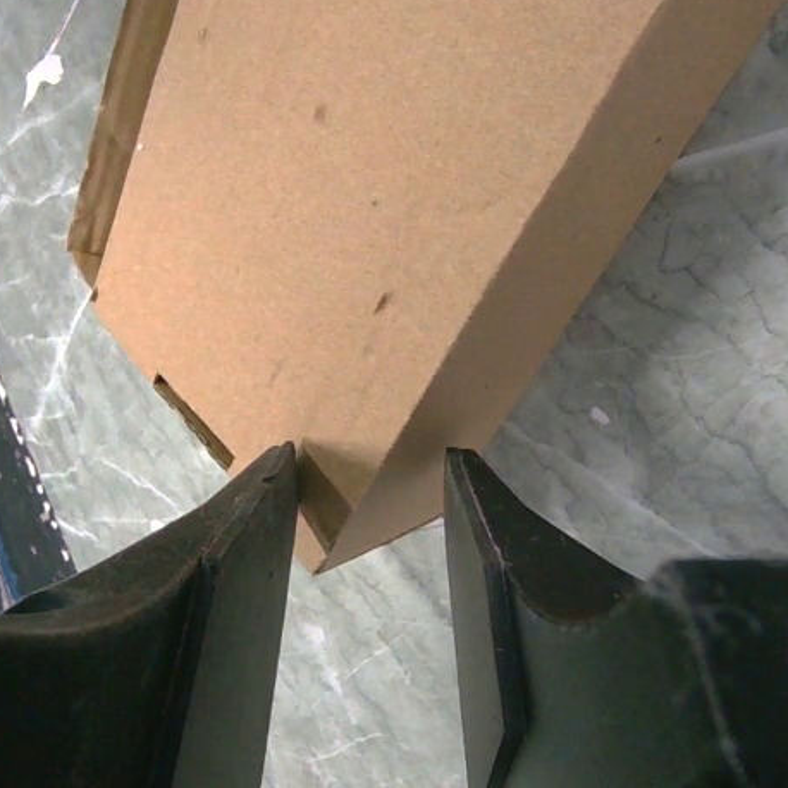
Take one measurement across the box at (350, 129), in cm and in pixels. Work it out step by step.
Real span ≈ 9.8 cm
Opposite edges: (176, 14), (589, 288)
Apparent span = √((589 − 176)² + (288 − 14)²) = 496 px
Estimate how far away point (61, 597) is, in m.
0.075
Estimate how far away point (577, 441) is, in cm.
16.6
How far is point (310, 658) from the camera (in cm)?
23.3
